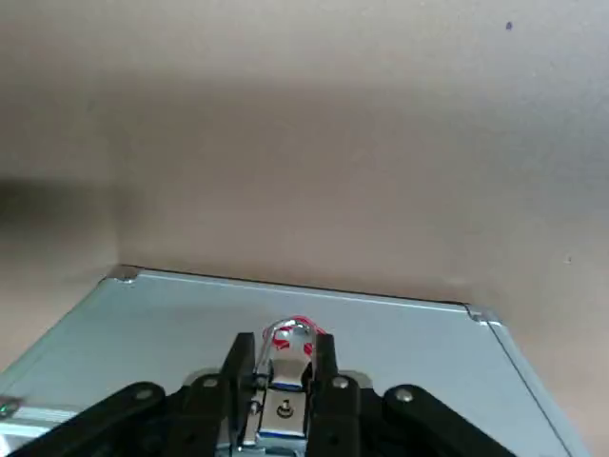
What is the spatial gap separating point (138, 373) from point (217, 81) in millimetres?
147

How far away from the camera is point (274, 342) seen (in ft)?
0.567

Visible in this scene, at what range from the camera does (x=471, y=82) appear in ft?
0.611

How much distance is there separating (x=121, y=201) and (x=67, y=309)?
0.100m

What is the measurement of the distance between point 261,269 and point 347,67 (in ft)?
0.422

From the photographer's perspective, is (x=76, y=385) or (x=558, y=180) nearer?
(x=76, y=385)

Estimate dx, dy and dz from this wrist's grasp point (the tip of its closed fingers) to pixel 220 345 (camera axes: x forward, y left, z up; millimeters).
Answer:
(22, 33, -3)

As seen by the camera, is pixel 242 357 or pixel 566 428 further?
pixel 566 428

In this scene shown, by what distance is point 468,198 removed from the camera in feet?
0.690

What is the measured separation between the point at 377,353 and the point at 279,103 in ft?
0.454

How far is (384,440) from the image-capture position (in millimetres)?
98

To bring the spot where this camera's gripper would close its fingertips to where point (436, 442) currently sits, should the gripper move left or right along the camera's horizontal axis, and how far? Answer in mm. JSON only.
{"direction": "right", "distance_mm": 38}

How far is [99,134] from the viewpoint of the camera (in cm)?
20.8

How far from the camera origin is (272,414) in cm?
13.6

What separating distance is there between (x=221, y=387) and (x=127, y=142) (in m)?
0.160

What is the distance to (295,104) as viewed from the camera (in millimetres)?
195

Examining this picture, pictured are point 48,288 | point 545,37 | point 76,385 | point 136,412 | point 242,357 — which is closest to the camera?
point 136,412

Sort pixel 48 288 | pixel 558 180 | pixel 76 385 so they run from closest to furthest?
1. pixel 76 385
2. pixel 558 180
3. pixel 48 288

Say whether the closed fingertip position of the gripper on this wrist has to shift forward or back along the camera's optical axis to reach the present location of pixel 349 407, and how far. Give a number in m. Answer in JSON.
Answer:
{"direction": "back", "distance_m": 0.060}

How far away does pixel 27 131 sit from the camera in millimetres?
209

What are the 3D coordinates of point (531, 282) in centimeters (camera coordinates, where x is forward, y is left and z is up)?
(22.9, -14.1, -3.0)

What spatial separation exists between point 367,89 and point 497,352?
0.153 meters

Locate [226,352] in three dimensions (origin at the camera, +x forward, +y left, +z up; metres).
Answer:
(0.174, 0.037, -0.056)

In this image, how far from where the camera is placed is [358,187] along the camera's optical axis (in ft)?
0.694

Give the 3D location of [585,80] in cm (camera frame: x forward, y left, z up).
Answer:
(18.3, -14.0, 7.7)

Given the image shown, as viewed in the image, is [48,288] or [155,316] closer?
[155,316]

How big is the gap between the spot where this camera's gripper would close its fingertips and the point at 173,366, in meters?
0.052
